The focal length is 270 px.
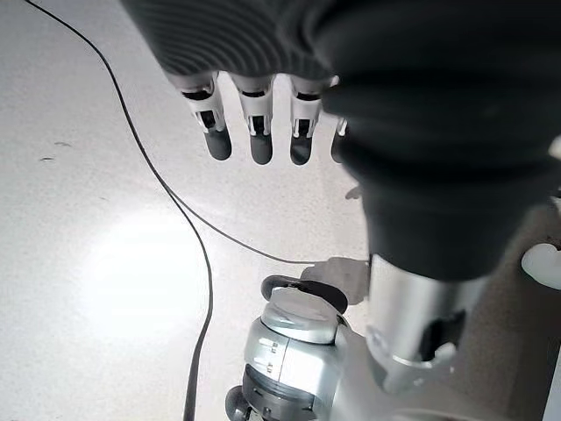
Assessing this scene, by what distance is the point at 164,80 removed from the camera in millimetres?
648

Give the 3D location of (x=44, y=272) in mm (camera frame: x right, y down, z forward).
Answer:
(-518, 91, 599)

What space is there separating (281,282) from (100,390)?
449mm

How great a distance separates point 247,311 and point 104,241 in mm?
359

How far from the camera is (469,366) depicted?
23.65 inches

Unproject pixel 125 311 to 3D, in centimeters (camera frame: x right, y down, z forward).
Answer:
(-33.3, 17.6, 59.2)

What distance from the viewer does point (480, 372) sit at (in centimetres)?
60.0

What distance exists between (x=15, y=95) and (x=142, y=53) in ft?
1.052

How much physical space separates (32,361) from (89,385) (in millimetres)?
137

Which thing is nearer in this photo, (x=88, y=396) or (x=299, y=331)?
(x=299, y=331)

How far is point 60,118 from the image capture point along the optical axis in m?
0.638

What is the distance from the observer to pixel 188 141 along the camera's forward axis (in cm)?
63.5

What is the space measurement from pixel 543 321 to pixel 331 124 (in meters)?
0.674

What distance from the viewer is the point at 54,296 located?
0.595 metres

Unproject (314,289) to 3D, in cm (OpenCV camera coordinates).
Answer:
(8.3, 13.0, 59.5)

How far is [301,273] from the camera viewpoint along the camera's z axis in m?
0.613

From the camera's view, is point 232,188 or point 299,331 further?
point 232,188

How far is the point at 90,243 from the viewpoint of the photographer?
0.607 m

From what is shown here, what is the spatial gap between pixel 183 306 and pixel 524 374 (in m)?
0.779

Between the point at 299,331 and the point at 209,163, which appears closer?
the point at 299,331

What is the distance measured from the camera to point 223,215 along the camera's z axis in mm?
620
